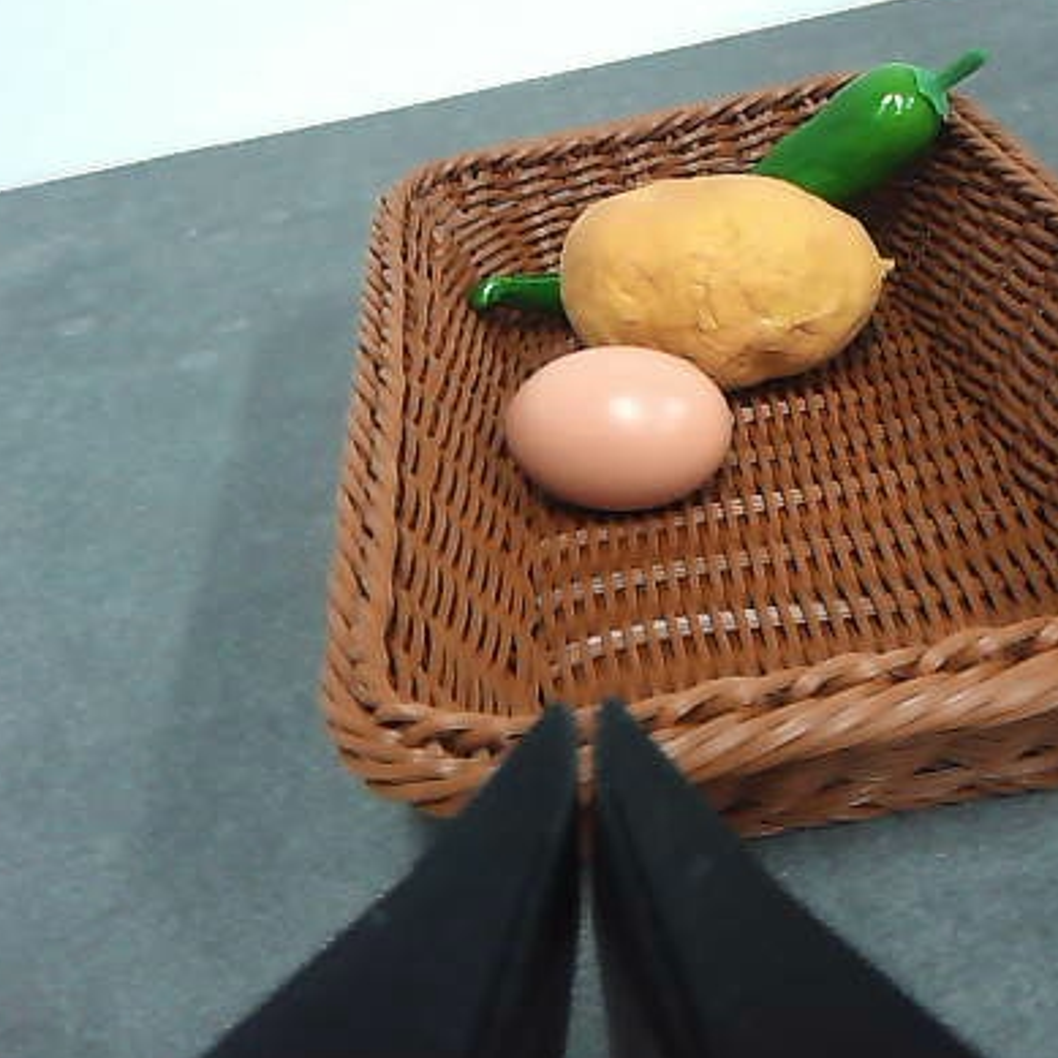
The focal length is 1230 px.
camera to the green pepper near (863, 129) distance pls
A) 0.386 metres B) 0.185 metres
A

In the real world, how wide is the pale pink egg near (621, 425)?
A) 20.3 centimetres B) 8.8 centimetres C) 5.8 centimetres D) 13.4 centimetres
C

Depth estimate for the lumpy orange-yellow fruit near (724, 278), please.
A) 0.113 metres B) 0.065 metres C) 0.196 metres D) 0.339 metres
D

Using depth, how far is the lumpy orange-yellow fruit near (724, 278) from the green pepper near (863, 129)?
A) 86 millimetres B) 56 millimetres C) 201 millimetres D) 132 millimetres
A

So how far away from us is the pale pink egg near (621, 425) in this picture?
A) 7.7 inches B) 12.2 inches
B

